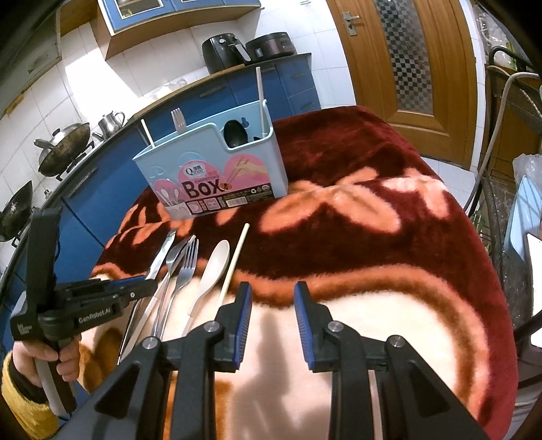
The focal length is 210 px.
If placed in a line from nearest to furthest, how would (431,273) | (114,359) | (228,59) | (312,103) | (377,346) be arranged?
(377,346) → (431,273) → (114,359) → (228,59) → (312,103)

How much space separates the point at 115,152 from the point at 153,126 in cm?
17.7

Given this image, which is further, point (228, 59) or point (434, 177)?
point (228, 59)

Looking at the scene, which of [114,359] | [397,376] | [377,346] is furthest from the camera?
[114,359]

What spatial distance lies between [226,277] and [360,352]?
0.136 meters

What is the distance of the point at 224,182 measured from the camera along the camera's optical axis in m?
0.236

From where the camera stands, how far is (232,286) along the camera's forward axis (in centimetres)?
17.4

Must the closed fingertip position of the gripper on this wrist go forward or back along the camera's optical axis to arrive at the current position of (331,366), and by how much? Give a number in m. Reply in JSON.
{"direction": "back", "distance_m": 0.064}

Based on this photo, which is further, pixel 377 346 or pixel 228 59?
pixel 228 59

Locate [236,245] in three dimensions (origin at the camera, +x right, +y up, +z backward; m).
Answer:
(-0.036, -0.010, -0.207)

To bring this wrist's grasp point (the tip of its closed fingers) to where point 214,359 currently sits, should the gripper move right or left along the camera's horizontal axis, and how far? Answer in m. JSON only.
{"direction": "left", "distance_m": 0.022}

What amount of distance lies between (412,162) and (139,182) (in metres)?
0.815

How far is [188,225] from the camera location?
0.267 metres

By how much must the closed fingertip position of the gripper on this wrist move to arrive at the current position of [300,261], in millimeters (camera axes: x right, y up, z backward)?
(23, 15, -39)

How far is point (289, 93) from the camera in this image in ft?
3.512

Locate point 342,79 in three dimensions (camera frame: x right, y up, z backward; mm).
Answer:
(487, 1075, -1075)

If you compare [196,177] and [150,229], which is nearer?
[196,177]

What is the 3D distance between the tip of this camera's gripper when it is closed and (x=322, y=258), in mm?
56

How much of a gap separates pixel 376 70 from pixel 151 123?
4.226 feet

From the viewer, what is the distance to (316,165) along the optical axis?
274 millimetres

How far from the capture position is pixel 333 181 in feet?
0.853

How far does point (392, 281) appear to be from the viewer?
129mm

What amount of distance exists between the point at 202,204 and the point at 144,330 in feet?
0.570

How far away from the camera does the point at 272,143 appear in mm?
213

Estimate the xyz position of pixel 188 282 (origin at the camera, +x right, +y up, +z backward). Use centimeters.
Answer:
(-8.5, -4.8, -19.5)

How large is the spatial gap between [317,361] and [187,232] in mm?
235

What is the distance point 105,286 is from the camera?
17.4 centimetres
